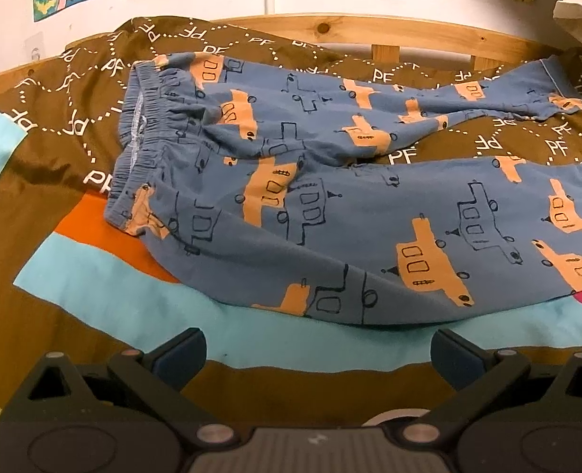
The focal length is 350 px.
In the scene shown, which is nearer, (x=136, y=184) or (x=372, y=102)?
(x=136, y=184)

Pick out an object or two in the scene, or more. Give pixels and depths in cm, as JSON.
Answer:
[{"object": "bedspread", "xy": [240, 340], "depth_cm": 20.9}, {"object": "pants", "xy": [363, 221], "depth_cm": 28.2}]

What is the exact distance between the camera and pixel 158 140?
304 millimetres

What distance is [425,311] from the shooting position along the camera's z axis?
0.680 ft

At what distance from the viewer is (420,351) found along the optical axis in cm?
19.0

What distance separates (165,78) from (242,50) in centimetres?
14.8

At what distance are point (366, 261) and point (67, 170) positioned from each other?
255mm

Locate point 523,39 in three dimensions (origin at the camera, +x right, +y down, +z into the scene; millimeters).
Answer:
(427, -380, 480)

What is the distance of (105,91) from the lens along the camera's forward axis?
0.32m

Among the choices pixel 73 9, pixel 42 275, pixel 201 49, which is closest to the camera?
pixel 42 275

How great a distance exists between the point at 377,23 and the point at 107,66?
428 millimetres

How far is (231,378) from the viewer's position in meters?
0.19

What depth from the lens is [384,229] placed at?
27.7 cm

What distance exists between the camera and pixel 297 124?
346mm

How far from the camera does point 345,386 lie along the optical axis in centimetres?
17.9

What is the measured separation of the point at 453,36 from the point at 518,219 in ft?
1.36

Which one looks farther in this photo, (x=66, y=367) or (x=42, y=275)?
(x=42, y=275)

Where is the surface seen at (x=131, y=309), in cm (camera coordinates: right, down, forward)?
(-10.2, 4.5, 20.6)
